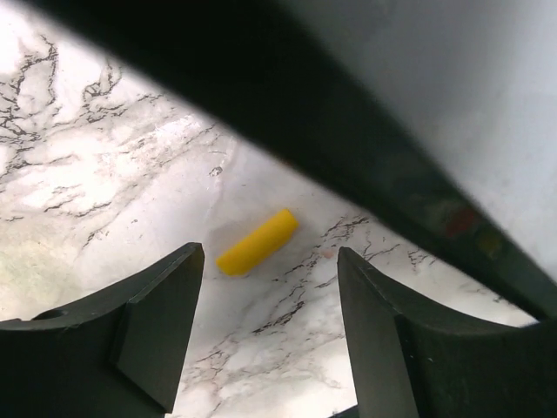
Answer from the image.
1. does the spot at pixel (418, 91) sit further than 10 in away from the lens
no
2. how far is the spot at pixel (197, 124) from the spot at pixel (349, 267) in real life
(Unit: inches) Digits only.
3.6
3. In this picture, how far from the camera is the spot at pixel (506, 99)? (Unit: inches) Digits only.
6.6
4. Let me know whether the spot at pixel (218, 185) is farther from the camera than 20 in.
no
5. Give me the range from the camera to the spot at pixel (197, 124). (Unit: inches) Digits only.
6.1
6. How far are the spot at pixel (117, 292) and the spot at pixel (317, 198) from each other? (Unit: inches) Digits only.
4.0
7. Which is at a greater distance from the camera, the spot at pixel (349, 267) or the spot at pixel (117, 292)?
spot at pixel (349, 267)
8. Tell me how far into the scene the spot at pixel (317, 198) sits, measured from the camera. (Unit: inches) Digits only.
6.6
